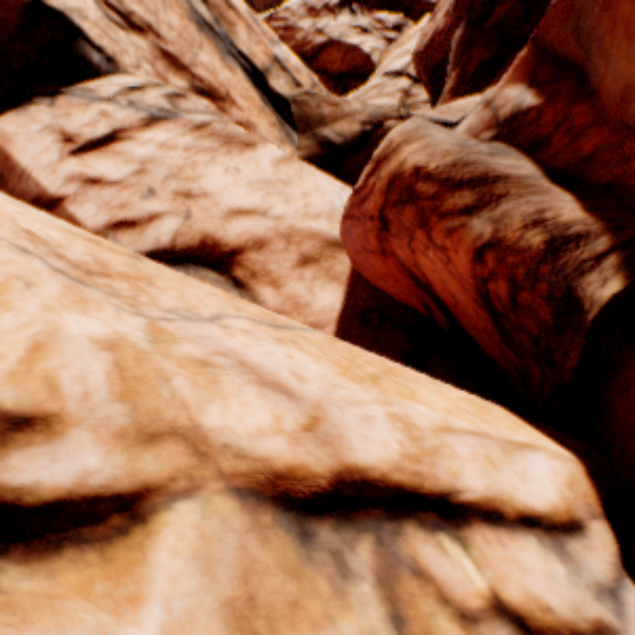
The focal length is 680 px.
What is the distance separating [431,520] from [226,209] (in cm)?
771

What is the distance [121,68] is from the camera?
48.3ft

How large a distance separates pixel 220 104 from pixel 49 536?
16530mm

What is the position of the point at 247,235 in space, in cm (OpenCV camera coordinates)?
(-112, -123, 1049)

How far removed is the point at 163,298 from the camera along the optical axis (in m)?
6.38

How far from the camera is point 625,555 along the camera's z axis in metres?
4.44

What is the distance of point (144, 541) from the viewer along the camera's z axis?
3.47 metres

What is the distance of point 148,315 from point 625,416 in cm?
373

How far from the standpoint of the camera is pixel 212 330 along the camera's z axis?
5.77 m

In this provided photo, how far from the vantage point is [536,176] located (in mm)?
7162

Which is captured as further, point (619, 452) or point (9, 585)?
point (619, 452)

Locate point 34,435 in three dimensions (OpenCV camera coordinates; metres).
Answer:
(-1.69, 0.70, 3.82)

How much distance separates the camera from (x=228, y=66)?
19687 mm

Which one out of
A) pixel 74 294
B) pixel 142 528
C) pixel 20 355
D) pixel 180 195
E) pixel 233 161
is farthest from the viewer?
pixel 233 161

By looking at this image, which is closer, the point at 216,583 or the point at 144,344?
the point at 216,583

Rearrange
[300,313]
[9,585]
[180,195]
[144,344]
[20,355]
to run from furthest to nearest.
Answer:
1. [180,195]
2. [300,313]
3. [144,344]
4. [20,355]
5. [9,585]

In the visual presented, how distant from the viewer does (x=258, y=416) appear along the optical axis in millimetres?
4377

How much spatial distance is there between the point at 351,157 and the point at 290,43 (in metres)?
16.9

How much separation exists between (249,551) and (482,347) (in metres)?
5.32

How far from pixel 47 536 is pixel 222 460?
1081mm

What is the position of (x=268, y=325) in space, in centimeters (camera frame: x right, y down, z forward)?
(-50, 10, 652)

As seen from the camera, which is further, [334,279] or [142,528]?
[334,279]

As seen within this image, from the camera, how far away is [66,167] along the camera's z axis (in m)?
11.3
